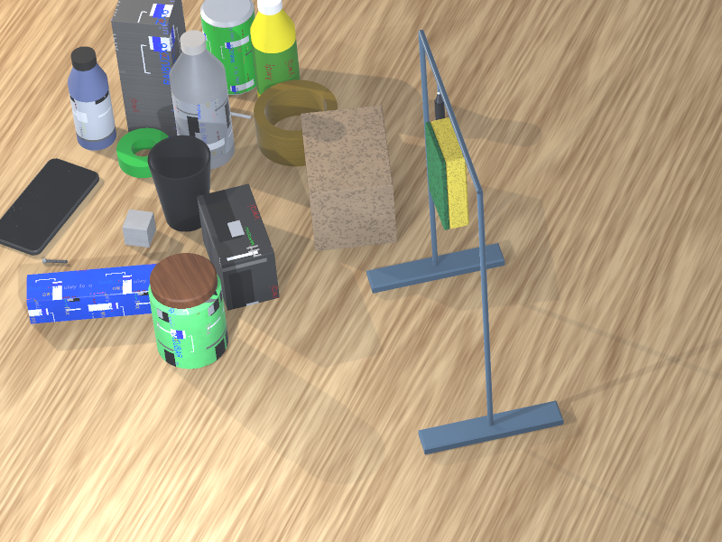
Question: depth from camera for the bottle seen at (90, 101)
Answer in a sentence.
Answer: The camera is 3.88 m from the bottle seen at (90, 101).

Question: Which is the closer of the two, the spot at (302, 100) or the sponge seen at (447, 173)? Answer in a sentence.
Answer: The sponge seen at (447, 173) is in front.

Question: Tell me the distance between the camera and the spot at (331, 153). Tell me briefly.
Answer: 3.78 m, roughly.

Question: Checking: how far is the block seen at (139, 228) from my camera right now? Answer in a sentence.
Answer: The depth is 3.80 m.

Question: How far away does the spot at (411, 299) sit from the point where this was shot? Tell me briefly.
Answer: Roughly 3.74 m from the viewpoint.

